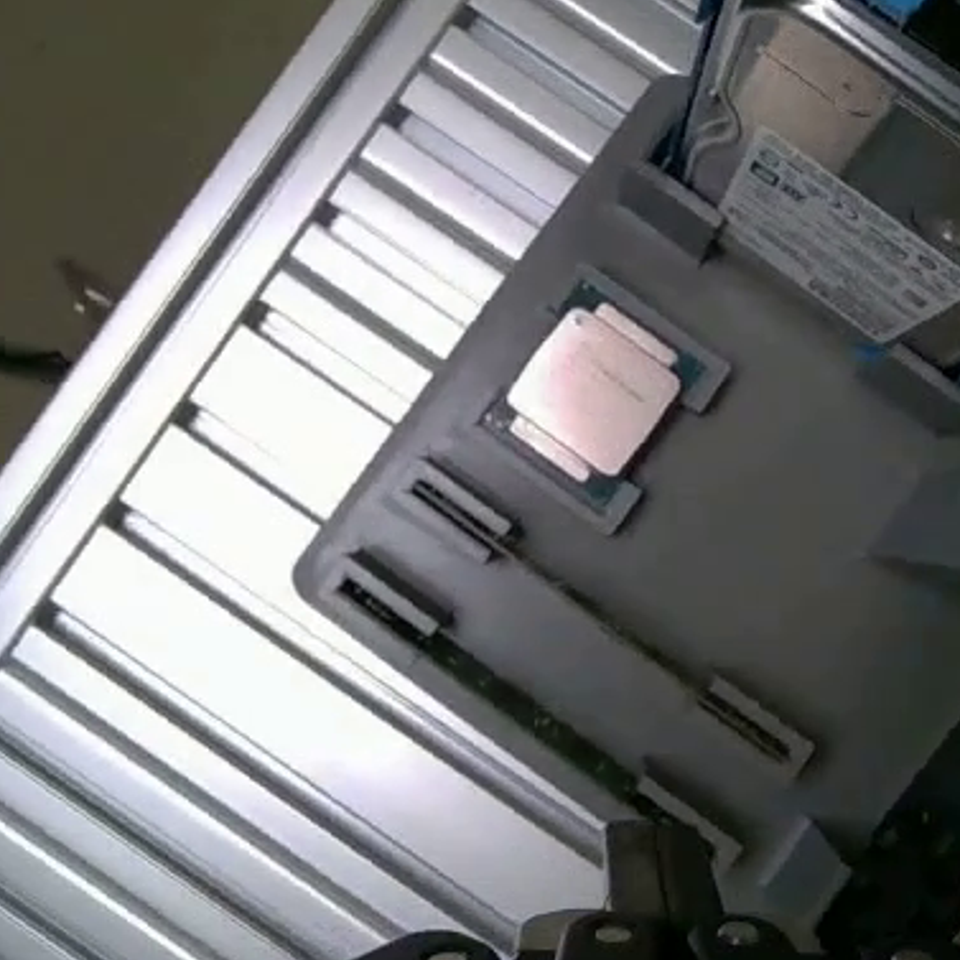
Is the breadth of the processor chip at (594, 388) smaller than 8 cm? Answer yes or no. Yes
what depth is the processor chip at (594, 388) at 30.5 cm
